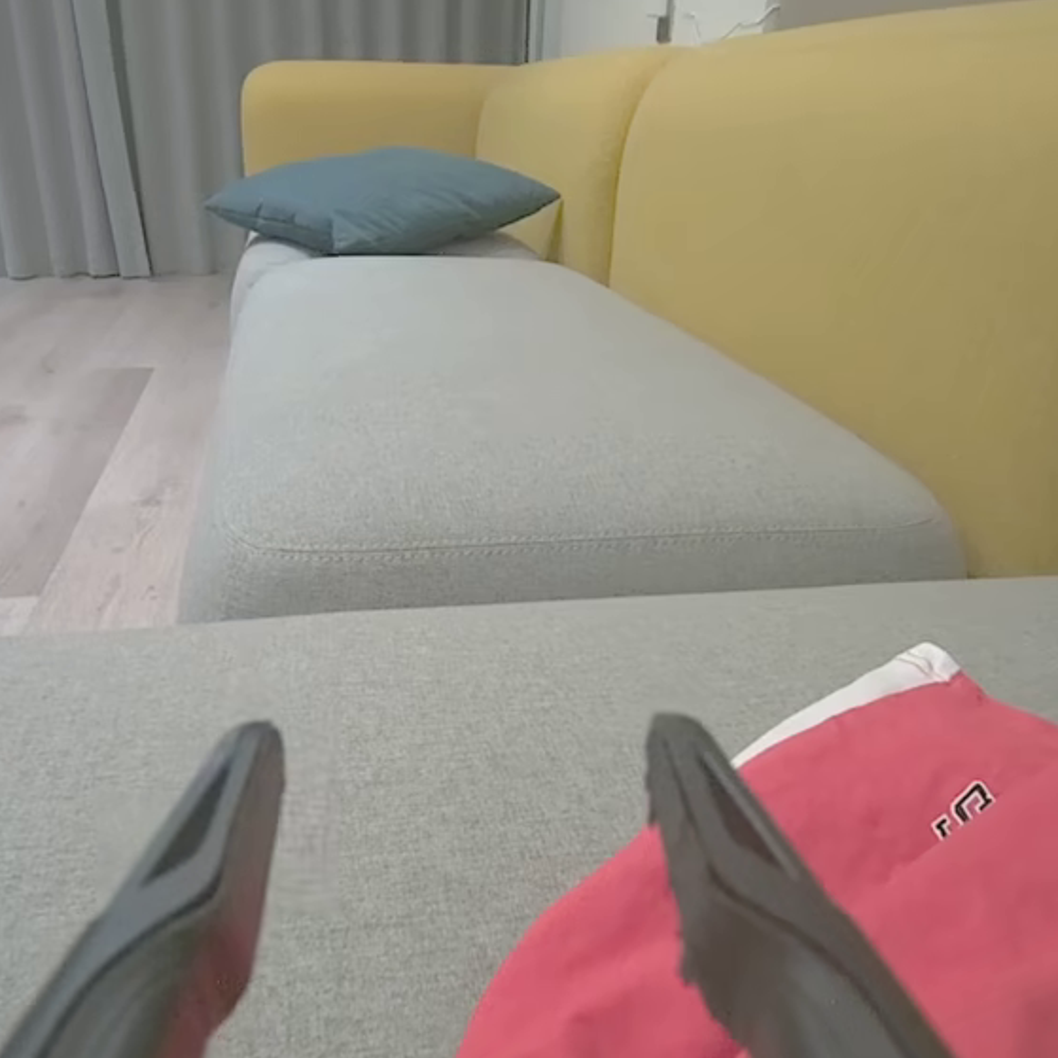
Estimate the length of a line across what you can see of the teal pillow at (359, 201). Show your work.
Actual size ≈ 64.4 cm
Endpoints: (209, 201), (551, 201)
Size in the image = 551 − 209 = 342 px
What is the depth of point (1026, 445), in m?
0.657
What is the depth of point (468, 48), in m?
3.246
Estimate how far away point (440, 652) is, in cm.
39.7
